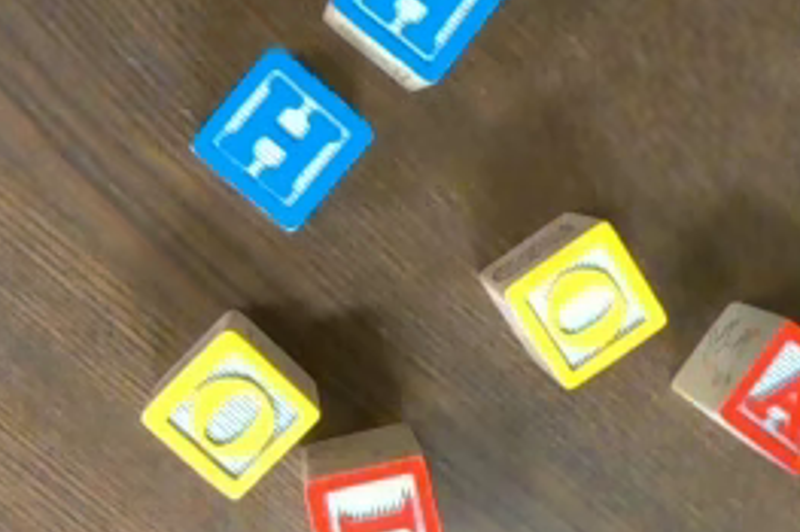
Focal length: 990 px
Which way would a fan aimed from the block at (235, 405) at the red-lettered cube at (372, 494) push the air, right or left as seen by the camera?
[A] left
[B] right
B
If fog creeps into the image from the bottom edge, which of the block at (235, 405) or the red-lettered cube at (372, 494) is swallowed first?
[A] the block
[B] the red-lettered cube
B
If my eyes are on the red-lettered cube at (372, 494) and I'm where the camera is, should I glance left or right to spot the block at (235, 405)?
[A] left
[B] right
A
With y growing downward, would a filter keeping objects whose y is smaller than the y of the red-lettered cube at (372, 494) keep the block at (235, 405)?
[A] yes
[B] no
A
